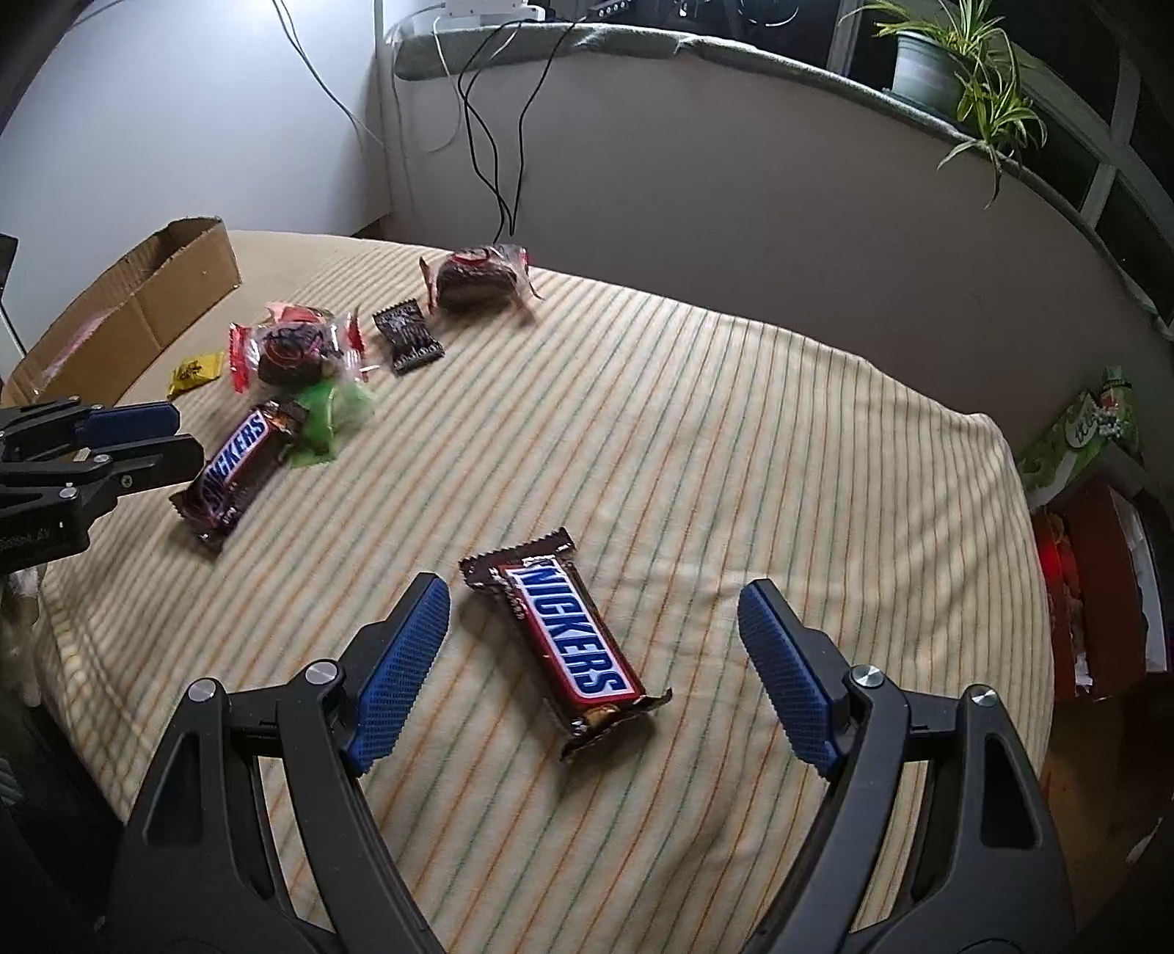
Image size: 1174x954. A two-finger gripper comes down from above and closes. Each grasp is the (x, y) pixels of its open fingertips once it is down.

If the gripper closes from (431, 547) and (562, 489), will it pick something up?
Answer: No

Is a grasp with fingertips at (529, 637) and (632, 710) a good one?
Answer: No

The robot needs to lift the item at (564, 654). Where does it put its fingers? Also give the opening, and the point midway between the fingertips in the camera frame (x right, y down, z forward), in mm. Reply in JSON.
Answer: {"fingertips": [[491, 668], [624, 605]], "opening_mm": 50, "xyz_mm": [-10, 57, 140]}

